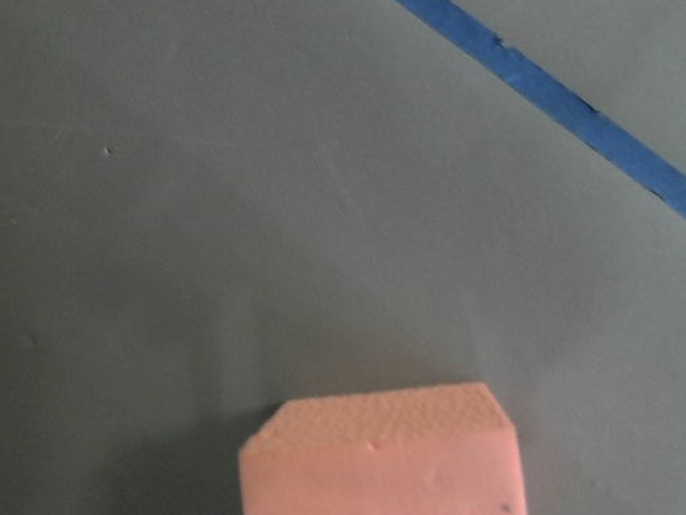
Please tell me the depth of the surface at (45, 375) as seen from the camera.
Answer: 19.9 cm.
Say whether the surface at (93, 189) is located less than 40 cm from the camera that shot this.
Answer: Yep.
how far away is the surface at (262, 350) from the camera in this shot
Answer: 19.4 cm.
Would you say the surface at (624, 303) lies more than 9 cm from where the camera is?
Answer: Yep.
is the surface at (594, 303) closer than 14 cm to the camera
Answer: Nope.
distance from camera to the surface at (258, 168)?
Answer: 19.6 cm.
